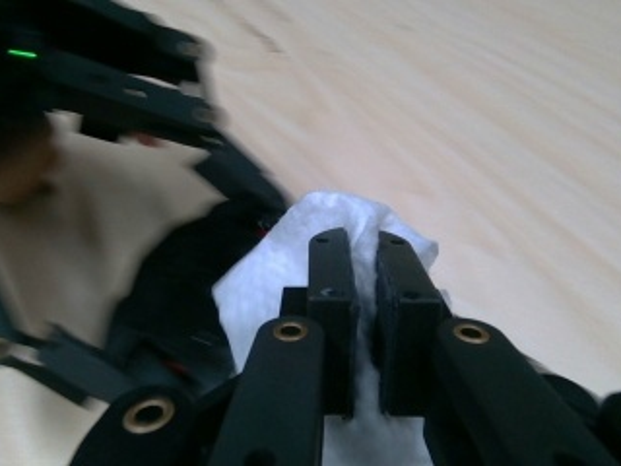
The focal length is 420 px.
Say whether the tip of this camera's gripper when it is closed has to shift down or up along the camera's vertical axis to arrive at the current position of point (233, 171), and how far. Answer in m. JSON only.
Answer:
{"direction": "up", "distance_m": 0.027}

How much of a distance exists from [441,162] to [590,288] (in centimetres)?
8.1

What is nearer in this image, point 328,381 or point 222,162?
point 328,381

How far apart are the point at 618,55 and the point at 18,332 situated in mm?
320

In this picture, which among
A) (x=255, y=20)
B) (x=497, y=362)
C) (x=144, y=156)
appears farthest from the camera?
(x=255, y=20)

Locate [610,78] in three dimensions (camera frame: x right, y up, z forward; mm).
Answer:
(168, 87, 233)

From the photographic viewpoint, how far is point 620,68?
0.238 meters

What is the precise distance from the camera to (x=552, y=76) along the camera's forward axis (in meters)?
0.235

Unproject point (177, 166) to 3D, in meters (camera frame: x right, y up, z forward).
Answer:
(-0.064, 0.032, 0.202)

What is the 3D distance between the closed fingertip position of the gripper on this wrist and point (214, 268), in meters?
0.043

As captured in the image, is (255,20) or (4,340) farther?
(255,20)

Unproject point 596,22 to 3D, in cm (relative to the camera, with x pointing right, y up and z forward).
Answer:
(18.4, 13.6, 26.8)

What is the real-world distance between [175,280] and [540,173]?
16.6 centimetres

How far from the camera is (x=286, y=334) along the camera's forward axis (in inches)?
2.65

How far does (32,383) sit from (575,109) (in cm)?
27.1

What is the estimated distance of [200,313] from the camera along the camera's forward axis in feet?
0.364

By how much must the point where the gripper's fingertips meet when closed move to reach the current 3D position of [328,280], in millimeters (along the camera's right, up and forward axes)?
(-6, -2, -38)

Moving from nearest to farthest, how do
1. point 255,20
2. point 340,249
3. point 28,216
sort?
point 340,249 < point 28,216 < point 255,20

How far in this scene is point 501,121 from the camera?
21.4 cm

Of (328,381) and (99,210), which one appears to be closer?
(328,381)

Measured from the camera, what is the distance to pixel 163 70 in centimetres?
13.6

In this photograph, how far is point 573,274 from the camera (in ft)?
0.529

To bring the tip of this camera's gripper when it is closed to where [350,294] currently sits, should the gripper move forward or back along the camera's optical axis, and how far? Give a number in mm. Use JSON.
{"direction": "back", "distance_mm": 41}

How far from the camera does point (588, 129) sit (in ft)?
0.686

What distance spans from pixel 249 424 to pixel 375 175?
0.158m

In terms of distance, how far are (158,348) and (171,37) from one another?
95 millimetres

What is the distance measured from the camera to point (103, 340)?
124mm
